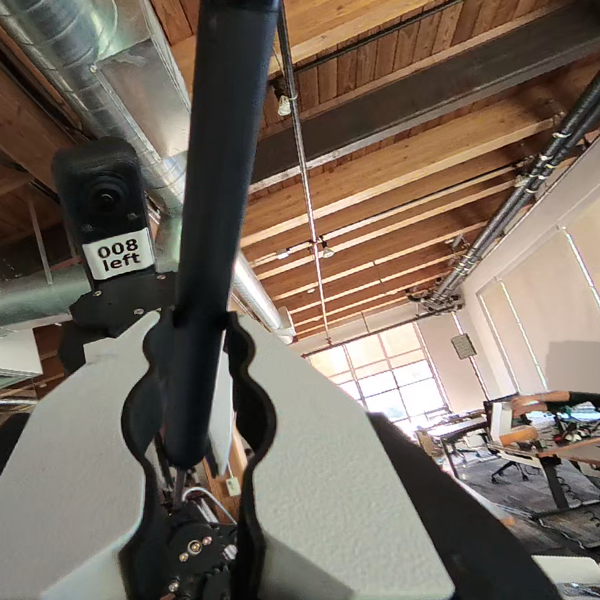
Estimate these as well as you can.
[INFO] camera-to-point at (390, 592) distance: 6 centimetres
[INFO] farther from camera (the point at (487, 132) vs the point at (460, 558)): the point at (487, 132)
[INFO] the point at (371, 512) z-depth: 7 centimetres
[INFO] 3D dist the point at (390, 592) to the point at (165, 49): 224 centimetres
[INFO] the point at (165, 49) observed depth: 198 centimetres
